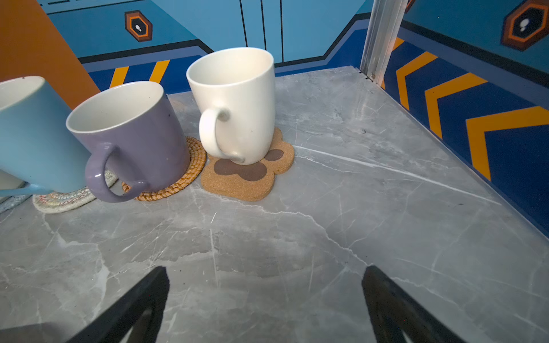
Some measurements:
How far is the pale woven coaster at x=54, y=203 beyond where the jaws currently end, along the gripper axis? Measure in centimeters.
12.6

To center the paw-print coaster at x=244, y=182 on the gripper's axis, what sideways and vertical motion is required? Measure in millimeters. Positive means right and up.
[-24, -27]

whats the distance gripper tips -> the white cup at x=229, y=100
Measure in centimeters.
12.4

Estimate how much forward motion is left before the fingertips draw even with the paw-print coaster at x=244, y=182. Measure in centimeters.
12.7

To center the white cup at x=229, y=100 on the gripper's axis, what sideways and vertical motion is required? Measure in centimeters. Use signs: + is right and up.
[-2.9, 6.1]

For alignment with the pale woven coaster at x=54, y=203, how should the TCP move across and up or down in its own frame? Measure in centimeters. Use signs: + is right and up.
[-25.1, -5.2]

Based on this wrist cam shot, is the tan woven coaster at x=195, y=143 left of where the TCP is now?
yes

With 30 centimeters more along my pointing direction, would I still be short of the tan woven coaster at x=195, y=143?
no

